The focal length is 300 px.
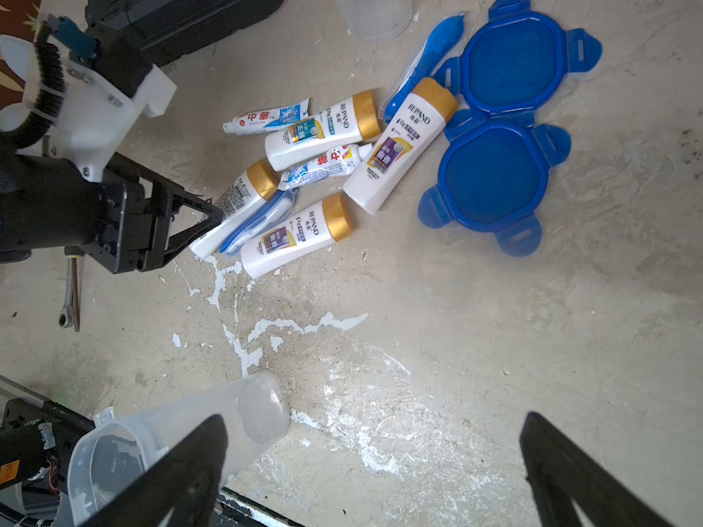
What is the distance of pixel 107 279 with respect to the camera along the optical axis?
1.410 ft

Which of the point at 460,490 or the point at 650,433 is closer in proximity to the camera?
the point at 650,433

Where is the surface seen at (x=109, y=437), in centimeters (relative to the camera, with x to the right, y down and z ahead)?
(-15.8, 10.6, 20.6)

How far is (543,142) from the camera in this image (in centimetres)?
22.6

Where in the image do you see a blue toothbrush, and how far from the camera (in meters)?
[258,221], 0.319 meters

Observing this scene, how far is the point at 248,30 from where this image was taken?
1.210 feet

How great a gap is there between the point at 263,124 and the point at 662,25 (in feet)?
1.167

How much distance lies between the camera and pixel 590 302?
215 mm

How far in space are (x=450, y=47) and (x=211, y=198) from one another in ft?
0.978

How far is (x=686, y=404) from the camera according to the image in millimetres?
189

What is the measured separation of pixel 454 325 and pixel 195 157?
35.9 centimetres

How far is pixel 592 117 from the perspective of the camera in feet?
0.733

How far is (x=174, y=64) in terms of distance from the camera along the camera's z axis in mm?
414

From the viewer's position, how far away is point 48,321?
0.474 m

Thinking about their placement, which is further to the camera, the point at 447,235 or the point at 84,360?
the point at 84,360

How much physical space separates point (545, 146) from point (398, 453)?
0.271 metres

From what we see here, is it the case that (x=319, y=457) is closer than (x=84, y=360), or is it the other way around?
(x=319, y=457)

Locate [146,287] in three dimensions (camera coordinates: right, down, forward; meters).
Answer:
(-0.261, 0.028, 0.400)
